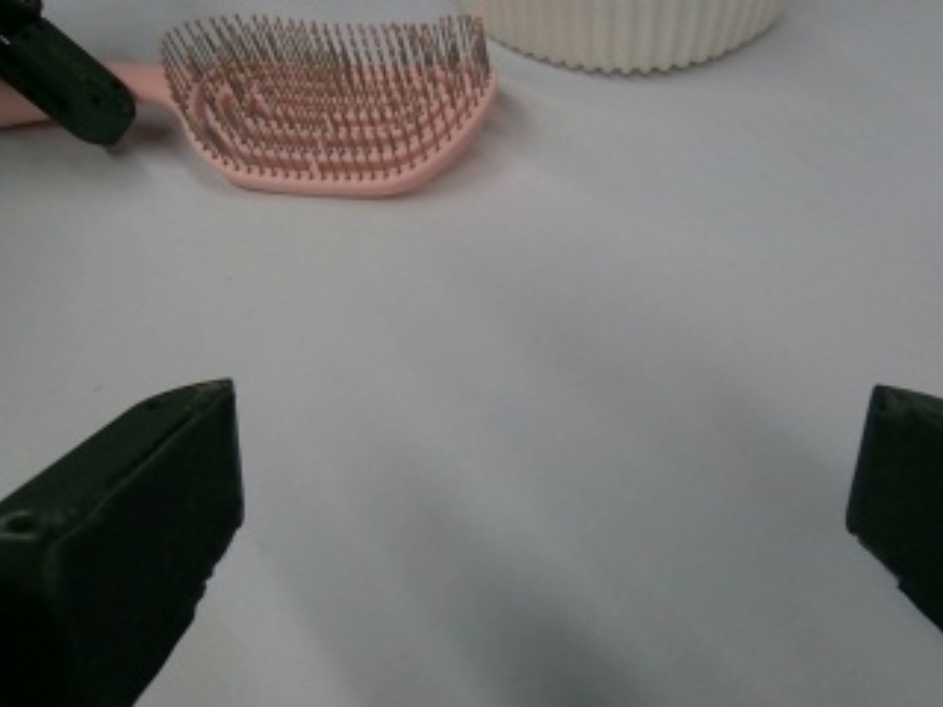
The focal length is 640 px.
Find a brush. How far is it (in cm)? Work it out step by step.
Pixel: (337, 101)
Edge pixels: (175, 108), (491, 105)
Apparent span = sqrt((491 - 175)^2 + (108 - 105)^2) = 316 px
Real span ≈ 11.7 cm
Distance from the camera = focal length * real span / apparent span = 640 * 11.7 / 316 = 23.7 cm
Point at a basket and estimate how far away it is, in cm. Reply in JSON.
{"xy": [629, 30], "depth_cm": 22.7}
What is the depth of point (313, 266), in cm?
20.7
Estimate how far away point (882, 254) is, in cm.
18.2
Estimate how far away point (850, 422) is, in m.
0.155
